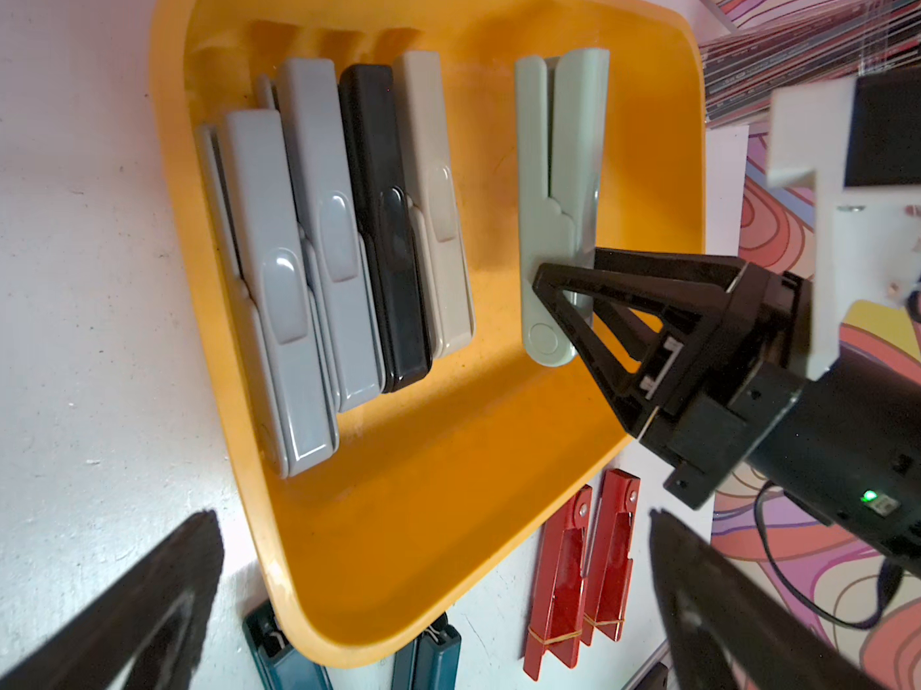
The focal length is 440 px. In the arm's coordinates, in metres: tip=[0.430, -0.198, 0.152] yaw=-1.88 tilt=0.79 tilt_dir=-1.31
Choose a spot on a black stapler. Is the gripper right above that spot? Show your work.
Black stapler: at (385, 223)
Where the gripper would land: (261, 412)
Gap right in the image ~ 0.054 m
Gap up in the image ~ 0.070 m
Image right, in the arm's axes = (cos(yaw), sin(yaw)) = (cos(-1.88), sin(-1.88)) = (-0.304, -0.953)
Image up, in the arm's axes = (-sin(yaw), cos(yaw)) = (0.953, -0.304)
Move = gap right * image right + gap up * image up = 0.054 * (-0.304, -0.953) + 0.070 * (0.953, -0.304) = (0.050, -0.073) m
New position = tip + move = (0.430, -0.198) + (0.050, -0.073) = (0.480, -0.271) m
Length of the move = sqrt(0.050**2 + (-0.073)**2) = 0.088 m
Lined up (within 0.02 m)? 0.088 >= 0.02, so no
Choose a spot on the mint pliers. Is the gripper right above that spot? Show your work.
Mint pliers: at (559, 162)
Where the gripper would land: (261, 412)
Gap right in the image ~ 0.125 m
Gap up in the image ~ 0.096 m
Image right, in the arm's axes = (cos(yaw), sin(yaw)) = (cos(-1.88), sin(-1.88)) = (-0.304, -0.953)
Image up, in the arm's axes = (-sin(yaw), cos(yaw)) = (0.953, -0.304)
Move = gap right * image right + gap up * image up = 0.125 * (-0.304, -0.953) + 0.096 * (0.953, -0.304) = (0.053, -0.148) m
New position = tip + move = (0.430, -0.198) + (0.053, -0.148) = (0.483, -0.346) m
Length of the move = sqrt(0.053**2 + (-0.148)**2) = 0.157 m
Lined up (within 0.02 m)? 0.157 >= 0.02, so no
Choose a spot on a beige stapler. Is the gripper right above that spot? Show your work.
Beige stapler: at (436, 195)
Where the gripper would land: (261, 412)
Gap right in the image ~ 0.083 m
Gap up in the image ~ 0.083 m
Image right, in the arm's axes = (cos(yaw), sin(yaw)) = (cos(-1.88), sin(-1.88)) = (-0.304, -0.953)
Image up, in the arm's axes = (-sin(yaw), cos(yaw)) = (0.953, -0.304)
Move = gap right * image right + gap up * image up = 0.083 * (-0.304, -0.953) + 0.083 * (0.953, -0.304) = (0.054, -0.104) m
New position = tip + move = (0.430, -0.198) + (0.054, -0.104) = (0.484, -0.302) m
Length of the move = sqrt(0.054**2 + (-0.104)**2) = 0.117 m
Lined up (within 0.02 m)? 0.117 >= 0.02, so no
